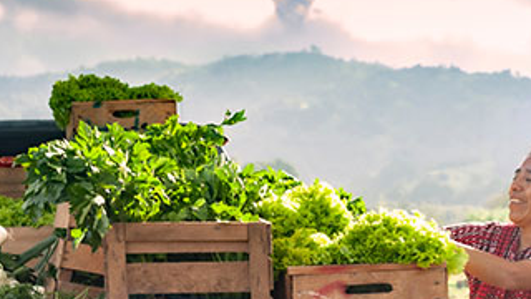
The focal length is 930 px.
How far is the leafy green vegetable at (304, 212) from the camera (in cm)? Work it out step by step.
Edge pixels: (258, 212), (350, 212)
Real size ≈ 32.0 cm
Apparent size = 350 − 258 = 92 px
Distance from the camera = focal length × real size / apparent size = 930 × 32.0 / 92 = 323.5 cm
